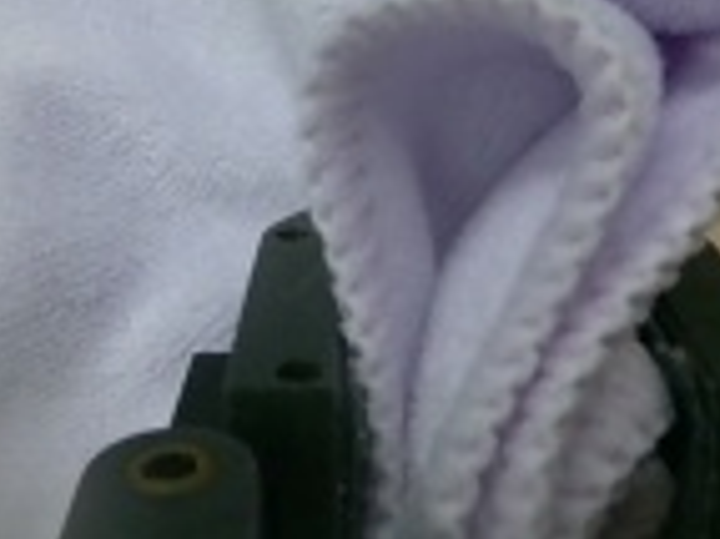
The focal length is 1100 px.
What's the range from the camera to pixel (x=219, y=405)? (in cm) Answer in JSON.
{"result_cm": 8.3}
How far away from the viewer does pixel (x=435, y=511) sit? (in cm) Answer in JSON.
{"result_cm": 7.9}
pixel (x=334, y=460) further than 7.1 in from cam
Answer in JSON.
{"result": false}
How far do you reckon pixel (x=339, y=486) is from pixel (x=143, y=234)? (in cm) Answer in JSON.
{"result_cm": 6.9}
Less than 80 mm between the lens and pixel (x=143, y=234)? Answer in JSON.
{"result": false}
